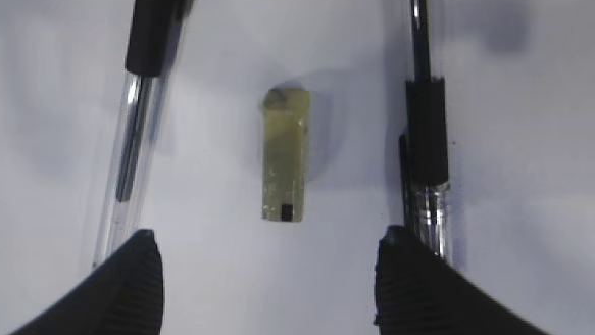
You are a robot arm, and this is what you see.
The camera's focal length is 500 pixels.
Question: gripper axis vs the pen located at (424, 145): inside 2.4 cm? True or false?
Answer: False

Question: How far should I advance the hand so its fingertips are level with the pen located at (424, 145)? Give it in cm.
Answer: Around 2.5 cm

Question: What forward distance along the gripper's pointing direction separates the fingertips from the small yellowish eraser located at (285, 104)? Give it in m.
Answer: Around 0.024 m

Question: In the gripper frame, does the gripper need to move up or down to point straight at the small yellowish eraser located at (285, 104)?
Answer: Up

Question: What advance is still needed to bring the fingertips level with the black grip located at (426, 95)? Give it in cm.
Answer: Around 2.7 cm

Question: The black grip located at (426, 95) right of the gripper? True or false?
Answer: True

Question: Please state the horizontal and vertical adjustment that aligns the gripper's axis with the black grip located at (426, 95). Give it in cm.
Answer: Right: 4.4 cm, up: 2.8 cm

